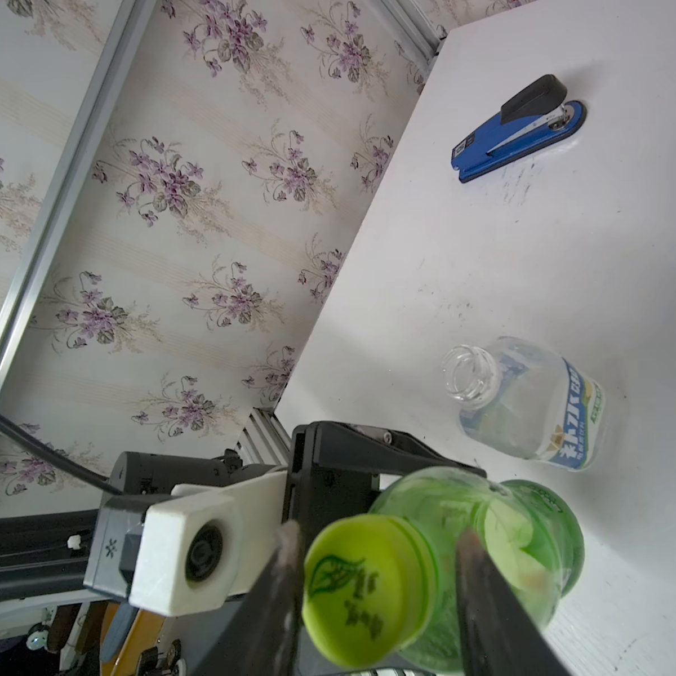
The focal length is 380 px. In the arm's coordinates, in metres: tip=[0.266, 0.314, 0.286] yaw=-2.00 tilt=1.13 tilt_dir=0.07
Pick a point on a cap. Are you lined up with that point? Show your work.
Cap: at (366, 592)
Where the gripper would land, going straight down: (374, 552)
Error right in the picture ≈ -0.001 m
Error up in the picture ≈ -0.008 m
Picture right, in the arm's axes = (cos(yaw), sin(yaw)) = (cos(-2.00), sin(-2.00)) = (-0.416, -0.909)
Picture up, in the arm's axes = (-sin(yaw), cos(yaw)) = (0.909, -0.416)
Move = error right × picture right + error up × picture up = -0.001 × (-0.416, -0.909) + (-0.008) × (0.909, -0.416) = (-0.007, 0.004) m
New position = tip + move = (0.266, 0.314) + (-0.007, 0.004) = (0.259, 0.318) m
Length of the move = √((-0.007)² + 0.004²) = 0.008 m
Lined up (within 0.02 m)? 0.008 < 0.02, so yes
